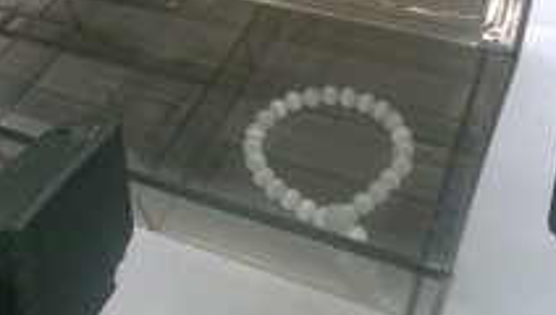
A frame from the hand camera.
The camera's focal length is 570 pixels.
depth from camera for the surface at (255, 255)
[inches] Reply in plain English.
The distance from the camera to the surface at (255, 255) is 5.6 inches.
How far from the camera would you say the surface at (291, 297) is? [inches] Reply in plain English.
The scene depth at the surface at (291, 297) is 8.6 inches.
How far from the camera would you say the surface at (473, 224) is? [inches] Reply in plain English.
In this image, the depth of the surface at (473, 224) is roughly 9.1 inches.
